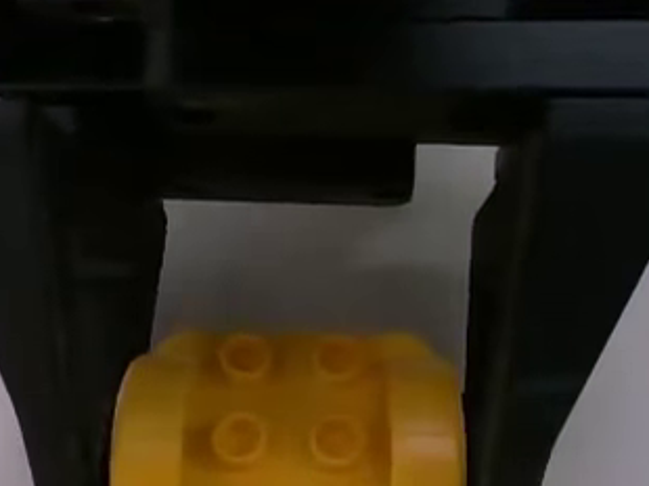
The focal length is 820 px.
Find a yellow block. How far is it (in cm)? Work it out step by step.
Pixel: (264, 449)
Edge pixels: (111, 477), (462, 467)
Span in the image = √((462 − 111)² + (477 − 467)²) = 351 px
True span ≈ 5.4 cm
Depth = focal length × true span / span in the image = 820 × 5.4 / 351 = 12.6 cm
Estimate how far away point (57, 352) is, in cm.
12.0
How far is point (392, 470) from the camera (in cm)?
12.3
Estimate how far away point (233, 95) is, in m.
0.102
